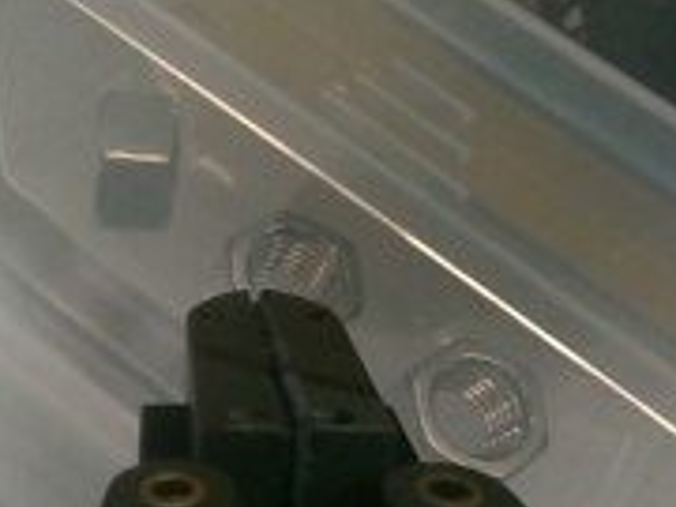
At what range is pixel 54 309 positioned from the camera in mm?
150

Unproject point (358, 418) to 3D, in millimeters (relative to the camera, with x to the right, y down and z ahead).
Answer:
(2, 16, 82)

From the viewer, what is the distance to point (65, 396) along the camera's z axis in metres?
0.142

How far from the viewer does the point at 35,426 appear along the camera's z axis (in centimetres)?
13.7

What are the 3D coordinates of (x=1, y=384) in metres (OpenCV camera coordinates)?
(-0.061, 0.024, 0.139)

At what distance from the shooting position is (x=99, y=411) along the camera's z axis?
143 millimetres

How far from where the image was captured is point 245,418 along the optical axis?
8.1 centimetres

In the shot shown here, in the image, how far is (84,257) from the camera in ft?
0.515

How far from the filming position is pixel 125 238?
162mm

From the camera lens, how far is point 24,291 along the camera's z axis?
0.491 feet

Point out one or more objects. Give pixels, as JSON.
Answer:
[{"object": "clear drawer wall", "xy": [591, 309]}]
